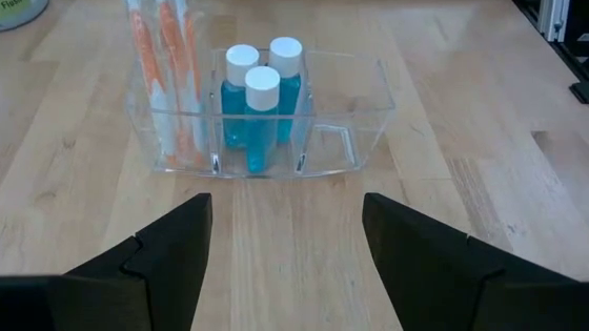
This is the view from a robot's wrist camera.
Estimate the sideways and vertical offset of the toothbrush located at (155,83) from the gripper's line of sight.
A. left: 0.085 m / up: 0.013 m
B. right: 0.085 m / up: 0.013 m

A. left: 0.085 m / up: 0.013 m

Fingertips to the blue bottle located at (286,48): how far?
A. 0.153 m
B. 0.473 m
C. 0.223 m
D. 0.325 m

A. 0.153 m

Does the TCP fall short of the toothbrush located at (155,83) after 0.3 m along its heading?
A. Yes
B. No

B. No

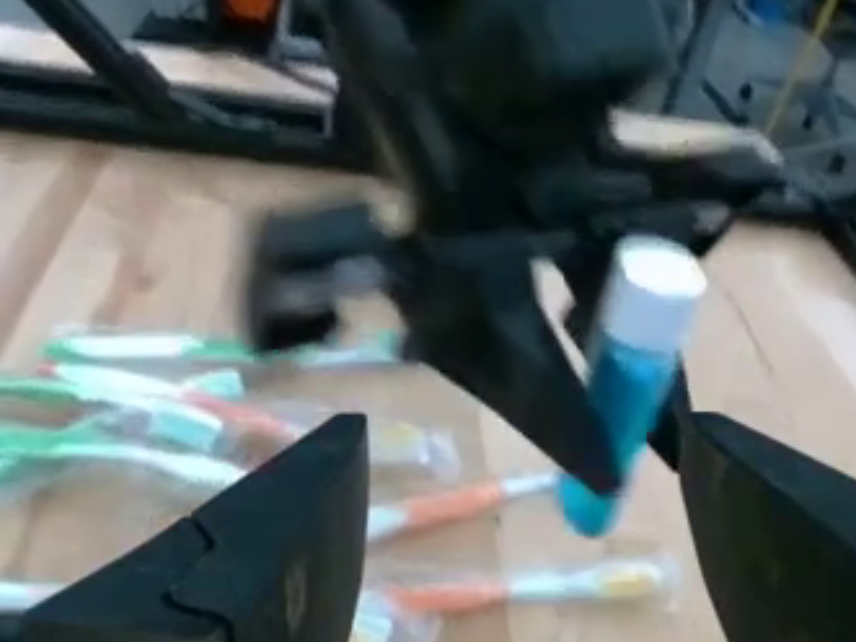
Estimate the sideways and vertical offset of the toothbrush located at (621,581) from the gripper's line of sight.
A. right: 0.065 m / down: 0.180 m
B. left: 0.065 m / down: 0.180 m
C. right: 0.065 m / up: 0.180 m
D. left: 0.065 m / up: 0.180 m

A. right: 0.065 m / down: 0.180 m

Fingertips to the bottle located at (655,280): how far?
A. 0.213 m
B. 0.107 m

B. 0.107 m

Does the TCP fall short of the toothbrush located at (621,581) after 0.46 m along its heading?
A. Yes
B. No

B. No

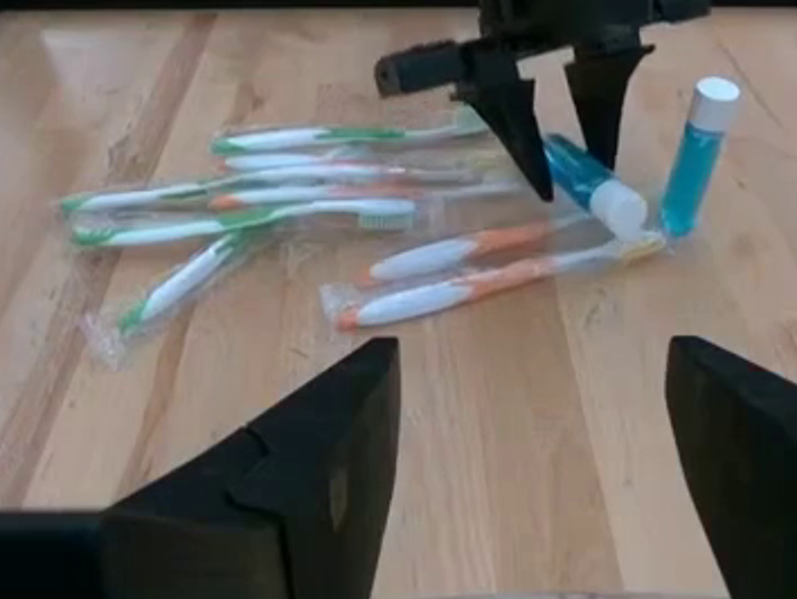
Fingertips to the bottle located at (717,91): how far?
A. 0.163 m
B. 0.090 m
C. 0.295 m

C. 0.295 m

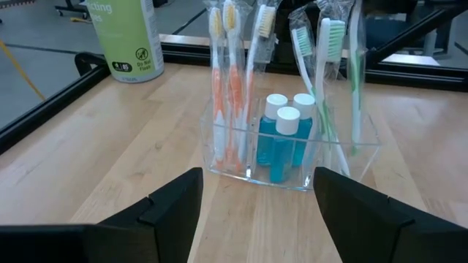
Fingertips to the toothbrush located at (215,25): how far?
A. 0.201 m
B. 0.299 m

A. 0.201 m

